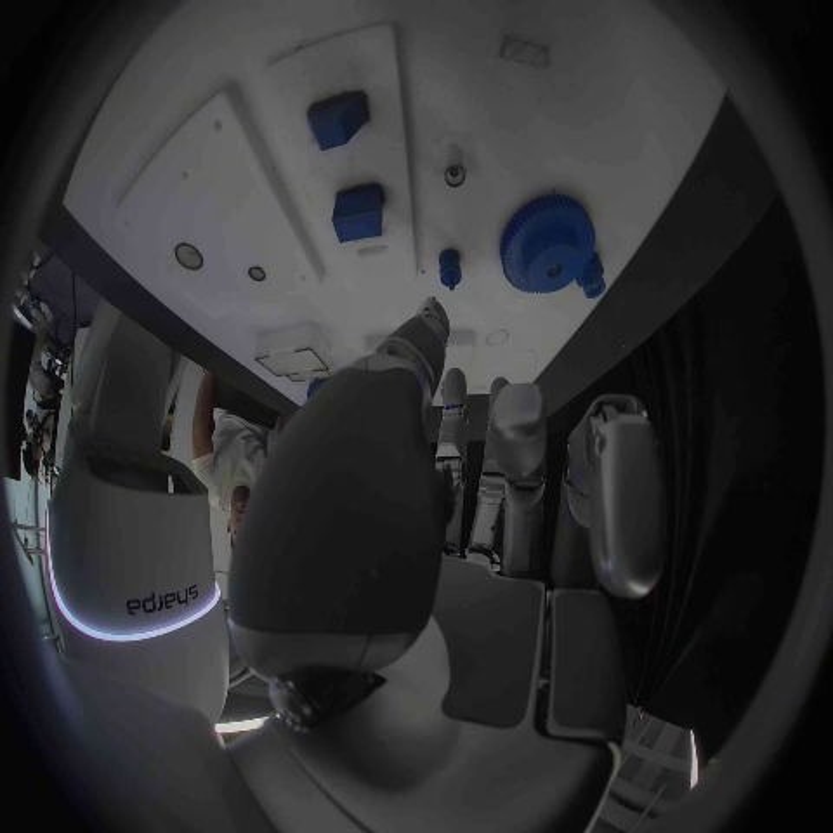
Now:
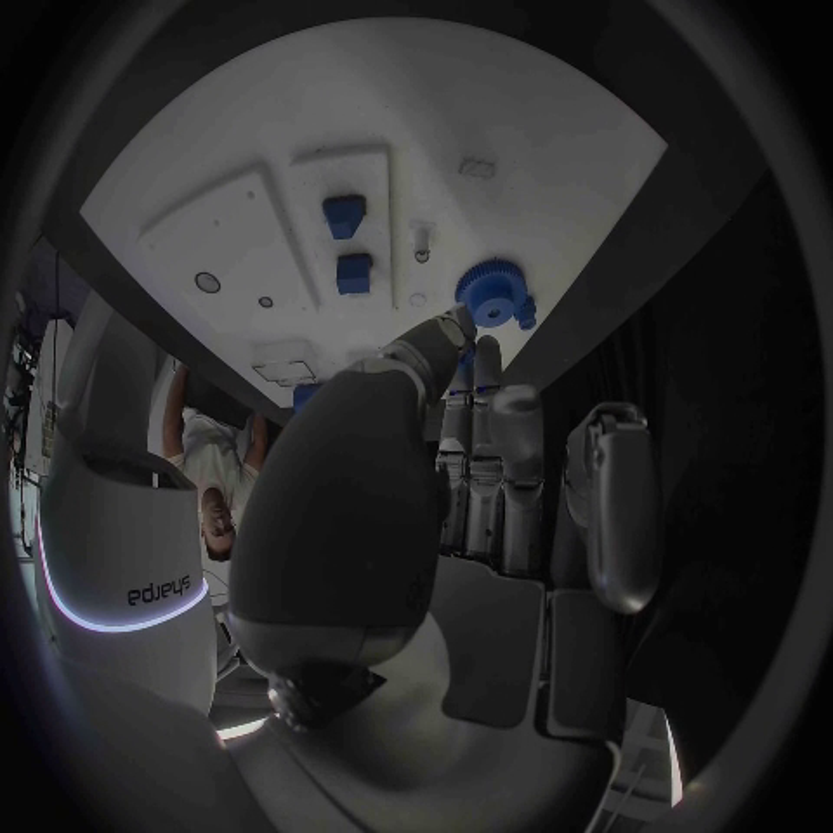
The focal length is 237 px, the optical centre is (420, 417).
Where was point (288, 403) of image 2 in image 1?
[304, 401]
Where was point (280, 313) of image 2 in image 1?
[275, 287]
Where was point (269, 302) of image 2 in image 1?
[261, 274]
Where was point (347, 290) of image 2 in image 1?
[351, 239]
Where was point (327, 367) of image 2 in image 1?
[342, 356]
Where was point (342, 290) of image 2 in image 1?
[343, 238]
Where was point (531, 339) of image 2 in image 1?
[590, 316]
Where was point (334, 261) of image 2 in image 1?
[331, 199]
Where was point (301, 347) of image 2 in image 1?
[307, 332]
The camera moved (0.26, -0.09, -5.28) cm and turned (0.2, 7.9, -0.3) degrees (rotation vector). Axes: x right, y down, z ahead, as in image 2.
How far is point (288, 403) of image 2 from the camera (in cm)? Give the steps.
Match in image 1: (304, 401)
Lens distortion: too large to triangulate
Depth ≈ 37.5 cm
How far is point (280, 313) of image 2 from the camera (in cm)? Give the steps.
Match in image 1: (275, 287)
Lens distortion: too large to triangulate
Depth ≈ 17.5 cm
